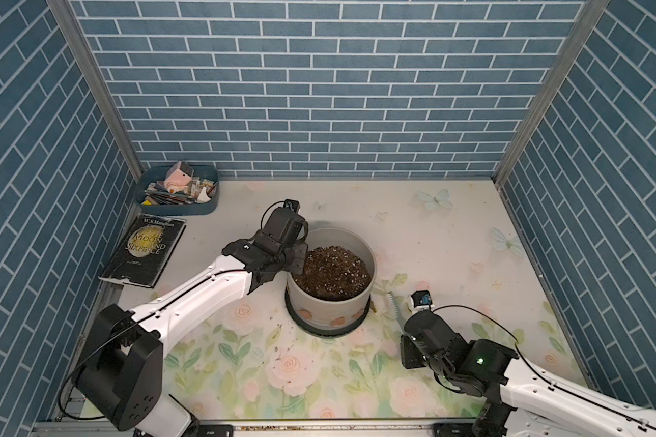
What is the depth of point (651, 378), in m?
0.724
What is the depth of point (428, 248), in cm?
107.6
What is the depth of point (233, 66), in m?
0.969
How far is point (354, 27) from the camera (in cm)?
89.1
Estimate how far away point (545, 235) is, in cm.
104.7
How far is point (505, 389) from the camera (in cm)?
54.5
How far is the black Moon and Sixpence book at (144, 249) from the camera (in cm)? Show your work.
Real size: about 21.9 cm
Edges: (125, 283), (164, 215)
Size in pixels = sqrt((164 - 125)^2 + (283 - 215)^2) = 78 px
Focal length: about 370 px
Depth = focal length * real size / size in pixels = 370 * 21.9 / 78 = 103.9 cm
